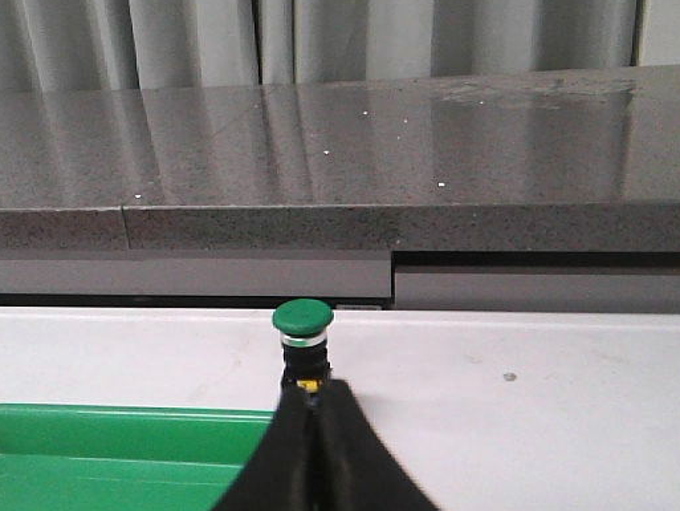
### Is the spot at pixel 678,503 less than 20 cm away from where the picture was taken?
No

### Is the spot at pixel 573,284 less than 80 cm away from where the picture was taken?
Yes

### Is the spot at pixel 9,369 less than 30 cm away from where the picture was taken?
No

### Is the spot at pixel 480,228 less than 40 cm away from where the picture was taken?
No

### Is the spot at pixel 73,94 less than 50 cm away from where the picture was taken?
No

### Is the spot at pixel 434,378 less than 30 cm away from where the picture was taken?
No

